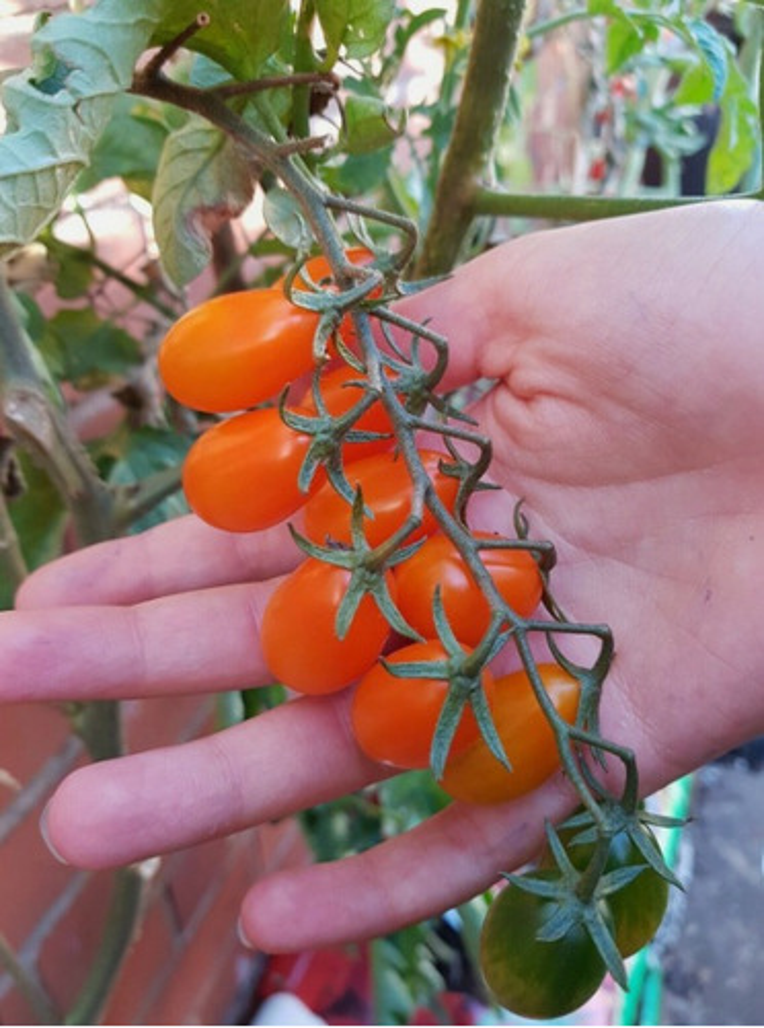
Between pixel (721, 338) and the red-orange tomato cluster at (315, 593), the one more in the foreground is the red-orange tomato cluster at (315, 593).
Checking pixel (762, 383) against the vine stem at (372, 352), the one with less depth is the vine stem at (372, 352).
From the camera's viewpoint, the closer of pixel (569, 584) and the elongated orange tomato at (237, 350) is the elongated orange tomato at (237, 350).
